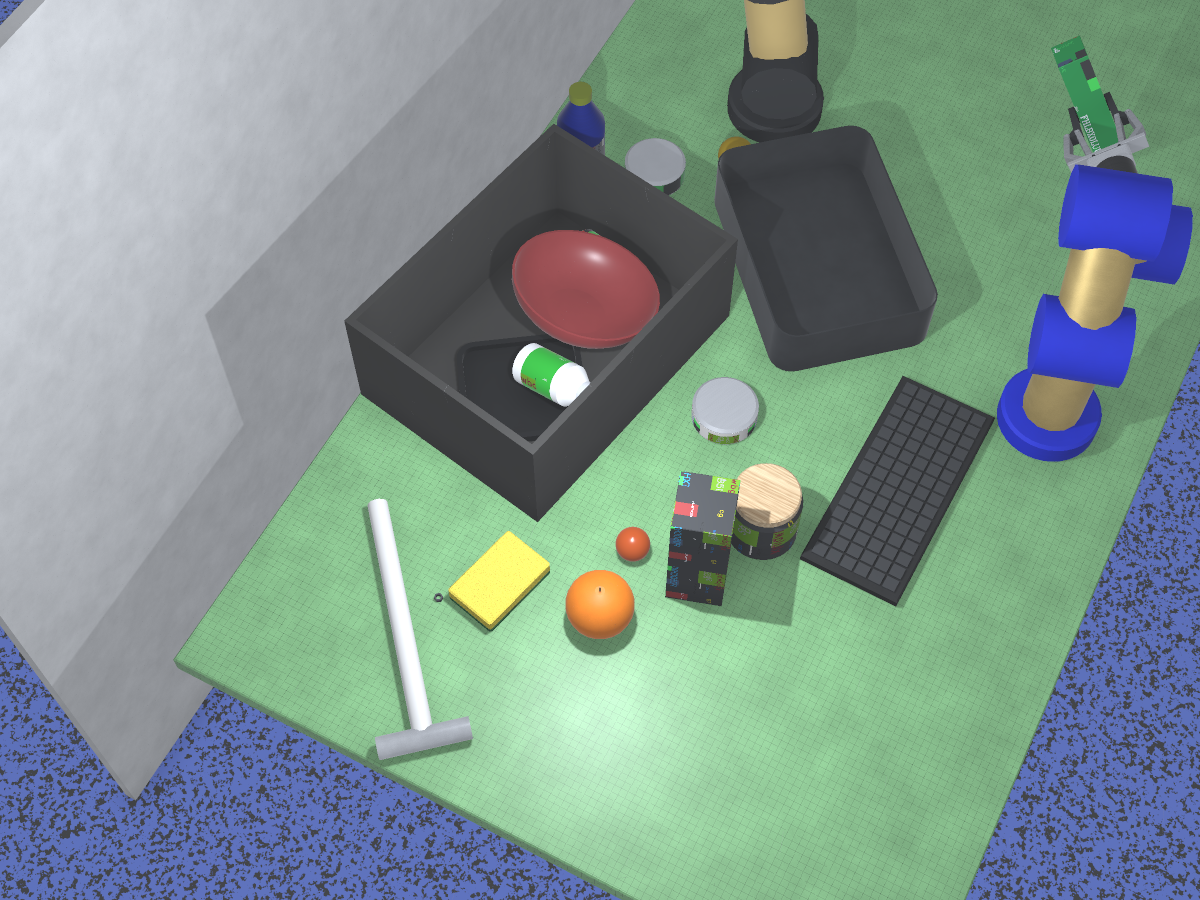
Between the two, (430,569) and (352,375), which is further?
(352,375)

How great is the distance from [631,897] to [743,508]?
468 millimetres

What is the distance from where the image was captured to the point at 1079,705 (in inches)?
118.48

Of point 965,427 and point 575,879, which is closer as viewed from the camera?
point 965,427

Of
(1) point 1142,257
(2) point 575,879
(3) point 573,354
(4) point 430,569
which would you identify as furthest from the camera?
(2) point 575,879

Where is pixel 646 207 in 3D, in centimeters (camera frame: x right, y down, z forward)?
(6.0, -31.4, 220.8)

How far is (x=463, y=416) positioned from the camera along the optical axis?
2.04 metres

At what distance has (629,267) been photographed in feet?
7.24

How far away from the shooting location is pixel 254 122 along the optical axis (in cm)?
233.6

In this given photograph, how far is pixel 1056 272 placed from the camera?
232.1 cm

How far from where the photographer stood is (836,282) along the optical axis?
7.576 feet

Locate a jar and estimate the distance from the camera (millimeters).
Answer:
[767,511], 2026 millimeters

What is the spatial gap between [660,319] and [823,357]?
0.880ft

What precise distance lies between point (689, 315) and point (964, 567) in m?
0.46

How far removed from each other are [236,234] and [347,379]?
61.6 centimetres

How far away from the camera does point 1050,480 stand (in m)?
2.16

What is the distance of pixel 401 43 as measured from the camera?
104.27 inches

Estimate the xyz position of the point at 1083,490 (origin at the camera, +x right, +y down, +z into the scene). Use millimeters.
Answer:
(610, 51, 2152)
